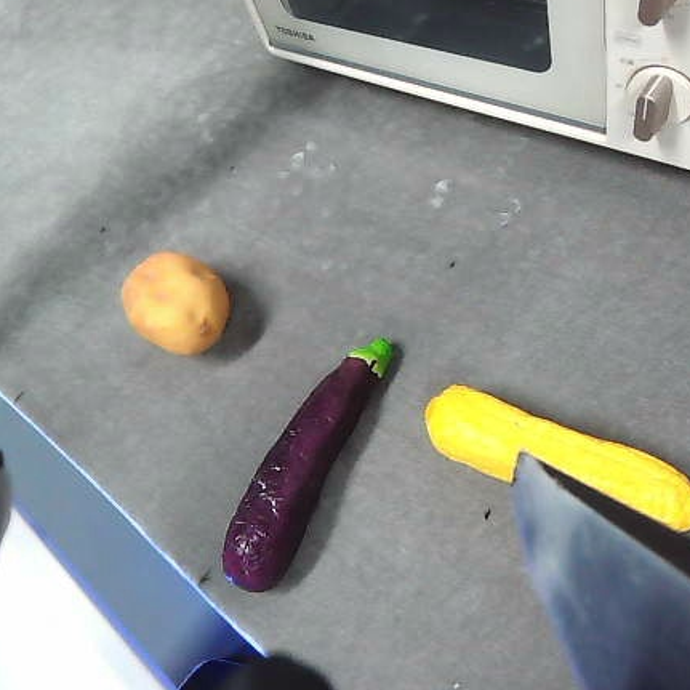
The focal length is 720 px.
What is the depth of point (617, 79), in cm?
38.9
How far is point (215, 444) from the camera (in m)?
0.459
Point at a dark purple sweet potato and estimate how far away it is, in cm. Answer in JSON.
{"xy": [303, 468], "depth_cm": 39.3}
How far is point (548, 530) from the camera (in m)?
0.118
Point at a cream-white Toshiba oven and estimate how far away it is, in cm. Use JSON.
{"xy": [492, 21], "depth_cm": 42.3}
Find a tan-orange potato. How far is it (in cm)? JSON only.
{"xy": [175, 303], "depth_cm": 45.7}
